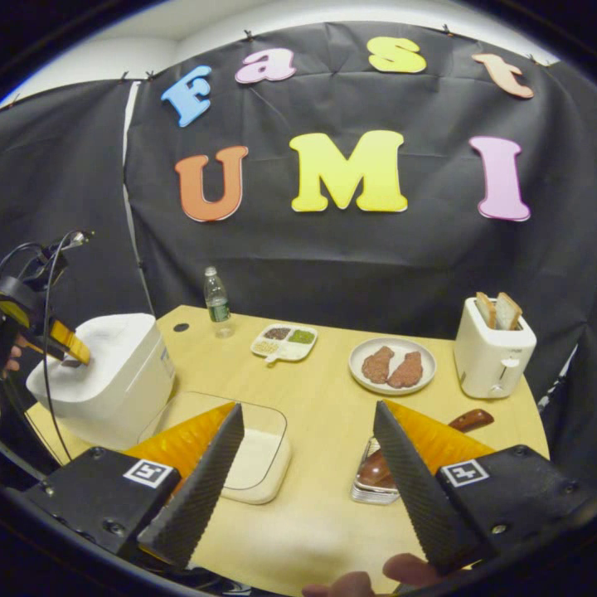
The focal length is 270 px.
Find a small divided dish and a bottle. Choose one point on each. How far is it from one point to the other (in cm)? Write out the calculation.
Small divided dish: at (285, 341), depth ≈ 74.5 cm
Bottle: at (215, 291), depth ≈ 72.2 cm
Gap across the image ≈ 25.4 cm
Depth gap = 74.5 - 72.2 = 2.3 cm
Straight-line distance = √(gap across the image² + depth gap²) = √(25.4² + 2.3²) = 25.5 cm
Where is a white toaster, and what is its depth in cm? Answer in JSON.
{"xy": [491, 351], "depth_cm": 40.4}
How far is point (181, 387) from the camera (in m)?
0.575
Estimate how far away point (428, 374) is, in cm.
55.0
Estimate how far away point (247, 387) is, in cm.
57.9
